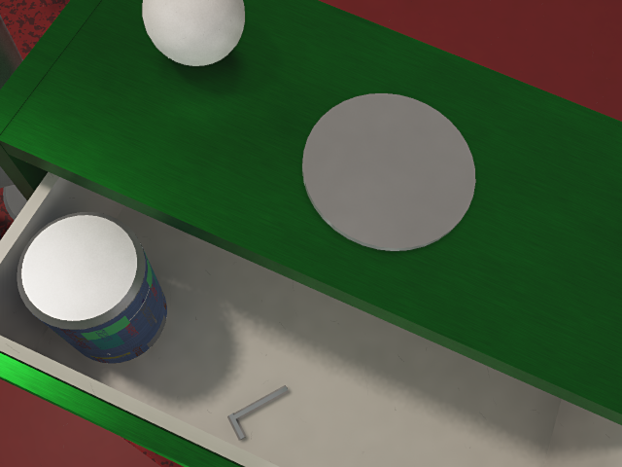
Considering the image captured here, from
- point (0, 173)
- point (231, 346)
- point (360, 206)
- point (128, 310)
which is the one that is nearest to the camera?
point (360, 206)

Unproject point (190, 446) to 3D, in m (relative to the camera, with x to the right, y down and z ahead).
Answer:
(-0.060, 0.105, 0.311)

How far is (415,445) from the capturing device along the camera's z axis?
454 millimetres

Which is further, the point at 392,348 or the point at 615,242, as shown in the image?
the point at 392,348

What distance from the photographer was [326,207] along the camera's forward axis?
342 millimetres

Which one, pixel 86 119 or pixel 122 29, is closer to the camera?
pixel 86 119

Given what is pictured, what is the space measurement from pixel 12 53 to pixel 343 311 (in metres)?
0.32

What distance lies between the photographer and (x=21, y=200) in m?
0.66

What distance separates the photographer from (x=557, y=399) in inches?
18.71

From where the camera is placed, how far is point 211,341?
47.1cm

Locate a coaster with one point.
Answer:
(388, 171)

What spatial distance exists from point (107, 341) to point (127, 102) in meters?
0.15

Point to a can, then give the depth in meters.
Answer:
(93,286), 0.368 meters

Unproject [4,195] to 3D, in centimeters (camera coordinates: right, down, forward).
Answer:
(-32.1, -4.0, 66.0)

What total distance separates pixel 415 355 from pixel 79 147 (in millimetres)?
283

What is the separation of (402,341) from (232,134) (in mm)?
219

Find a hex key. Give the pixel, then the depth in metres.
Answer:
(252, 409), 0.450 metres

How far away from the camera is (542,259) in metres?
0.34

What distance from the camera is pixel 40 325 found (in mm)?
451

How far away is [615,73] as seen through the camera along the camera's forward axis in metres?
1.68
